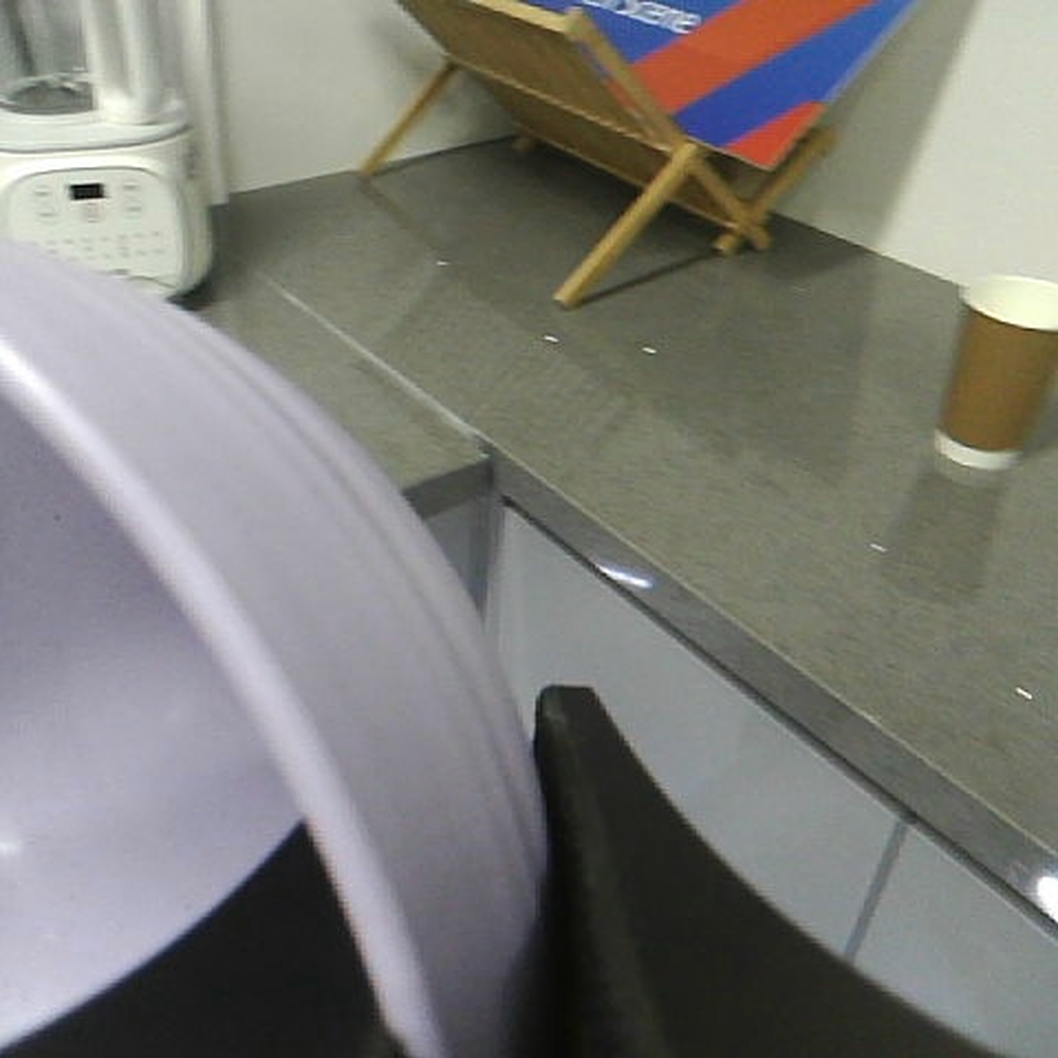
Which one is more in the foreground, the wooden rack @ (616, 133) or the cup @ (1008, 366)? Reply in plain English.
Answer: In this photo, of the wooden rack @ (616, 133) and the cup @ (1008, 366), the one closer to the camera is the cup.
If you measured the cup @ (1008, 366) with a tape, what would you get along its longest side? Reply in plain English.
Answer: At full length, the cup @ (1008, 366) measures close to 14.9 centimetres.
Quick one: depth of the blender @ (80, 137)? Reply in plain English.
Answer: The depth of the blender @ (80, 137) is 94.9 centimetres.
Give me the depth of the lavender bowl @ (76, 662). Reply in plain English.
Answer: In this image, the depth of the lavender bowl @ (76, 662) is roughly 16.1 centimetres.
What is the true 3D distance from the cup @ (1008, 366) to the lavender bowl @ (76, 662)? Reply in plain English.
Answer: The lavender bowl @ (76, 662) lies at a distance from the cup @ (1008, 366) of about 77.9 centimetres.
